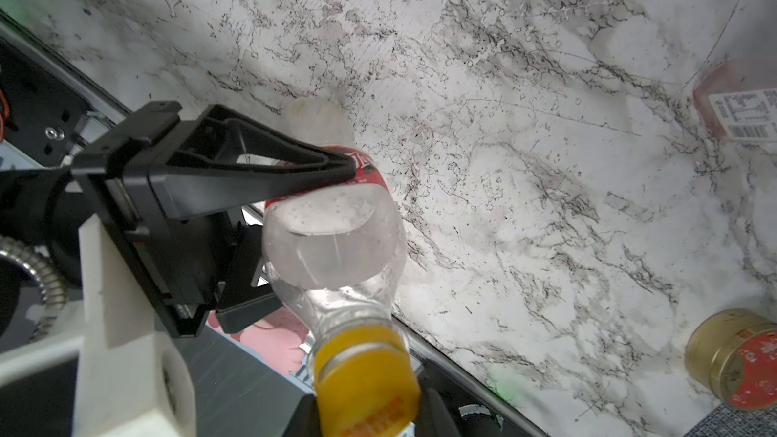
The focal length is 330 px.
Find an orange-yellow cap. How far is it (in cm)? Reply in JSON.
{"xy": [367, 387], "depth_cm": 8.0}
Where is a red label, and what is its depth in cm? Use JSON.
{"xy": [367, 173], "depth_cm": 16.1}
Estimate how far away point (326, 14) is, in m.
0.283
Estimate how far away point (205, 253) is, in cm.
16.3
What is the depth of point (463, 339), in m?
0.368
